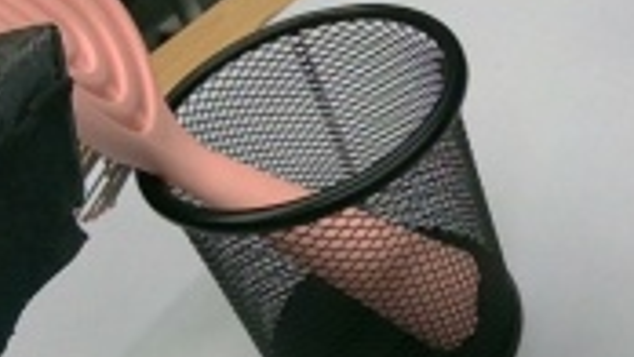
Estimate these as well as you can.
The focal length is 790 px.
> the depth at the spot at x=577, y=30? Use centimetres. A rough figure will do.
approx. 36 cm
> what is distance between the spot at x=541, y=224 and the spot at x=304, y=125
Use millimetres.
approx. 92 mm
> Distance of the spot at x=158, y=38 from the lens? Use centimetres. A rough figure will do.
approx. 198 cm
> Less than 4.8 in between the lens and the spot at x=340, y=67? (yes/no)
no
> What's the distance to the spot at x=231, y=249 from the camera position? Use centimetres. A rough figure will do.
approx. 19 cm
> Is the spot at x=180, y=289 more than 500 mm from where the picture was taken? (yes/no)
no
